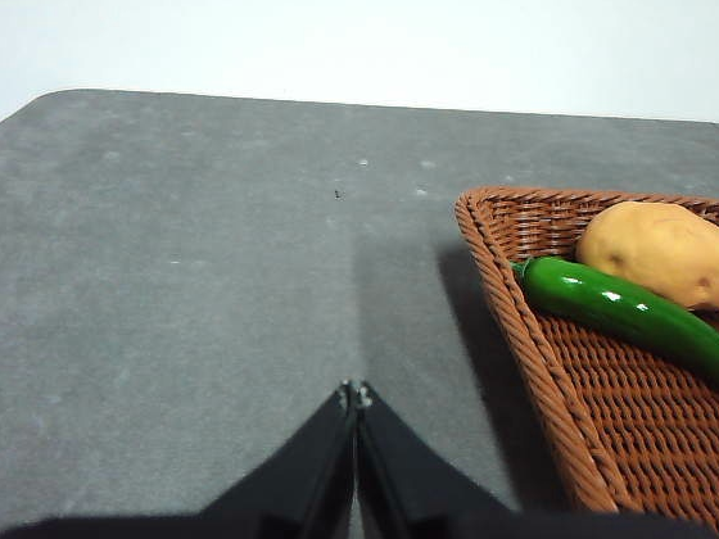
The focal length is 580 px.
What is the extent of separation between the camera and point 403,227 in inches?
18.26

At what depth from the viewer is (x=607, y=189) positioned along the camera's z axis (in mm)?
565

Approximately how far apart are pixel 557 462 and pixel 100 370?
0.731 ft

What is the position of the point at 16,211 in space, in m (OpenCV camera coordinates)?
(-0.254, -0.043, 0.433)

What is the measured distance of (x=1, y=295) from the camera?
0.34m

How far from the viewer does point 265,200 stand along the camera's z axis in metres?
0.48

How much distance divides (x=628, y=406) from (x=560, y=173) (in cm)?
34.7

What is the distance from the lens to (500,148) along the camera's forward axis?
644mm

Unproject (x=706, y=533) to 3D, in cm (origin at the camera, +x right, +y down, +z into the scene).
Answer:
(3.3, 2.5, 5.5)

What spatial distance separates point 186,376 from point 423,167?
1.158 feet

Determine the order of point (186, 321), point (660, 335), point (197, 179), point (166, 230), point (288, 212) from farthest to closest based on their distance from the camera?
point (197, 179) > point (288, 212) > point (166, 230) > point (186, 321) > point (660, 335)

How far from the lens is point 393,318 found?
356mm

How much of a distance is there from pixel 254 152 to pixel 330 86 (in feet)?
0.65

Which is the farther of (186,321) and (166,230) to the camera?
(166,230)

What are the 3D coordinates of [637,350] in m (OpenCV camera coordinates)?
(0.155, 0.046, 0.326)

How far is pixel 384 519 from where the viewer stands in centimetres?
8.9

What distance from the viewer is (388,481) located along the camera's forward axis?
8.6 cm

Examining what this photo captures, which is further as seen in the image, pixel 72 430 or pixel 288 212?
pixel 288 212

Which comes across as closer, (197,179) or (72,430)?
(72,430)

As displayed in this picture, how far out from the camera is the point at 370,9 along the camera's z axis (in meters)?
0.68

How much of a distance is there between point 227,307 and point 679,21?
0.67 meters

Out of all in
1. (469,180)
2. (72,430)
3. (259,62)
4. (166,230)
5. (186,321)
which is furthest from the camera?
(259,62)

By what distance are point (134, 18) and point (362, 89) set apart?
0.892 ft
